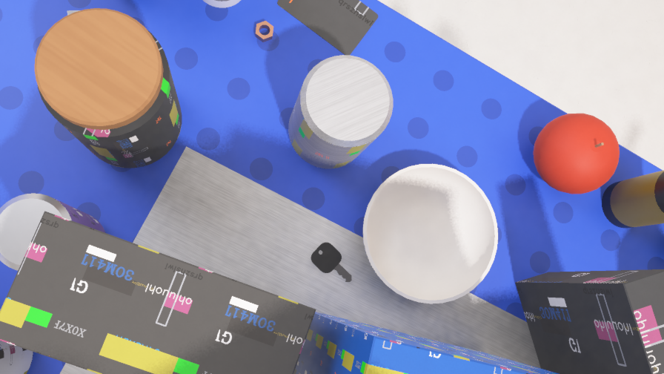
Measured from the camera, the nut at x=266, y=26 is 61.4 centimetres away.
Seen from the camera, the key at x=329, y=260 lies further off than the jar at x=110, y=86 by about 15.8 centimetres.
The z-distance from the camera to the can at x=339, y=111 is 50.4 centimetres.
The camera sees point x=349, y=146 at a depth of 50.6 centimetres.
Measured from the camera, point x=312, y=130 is 50.3 centimetres away.
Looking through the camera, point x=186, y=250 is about 57.9 centimetres away.
